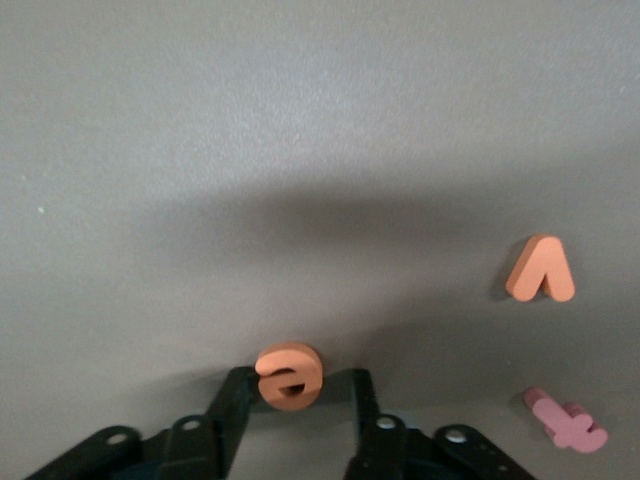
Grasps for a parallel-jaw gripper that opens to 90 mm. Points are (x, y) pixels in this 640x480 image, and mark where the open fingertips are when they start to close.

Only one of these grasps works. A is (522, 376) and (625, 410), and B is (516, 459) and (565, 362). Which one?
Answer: B

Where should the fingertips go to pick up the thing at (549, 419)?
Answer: [[536, 458], [583, 378]]

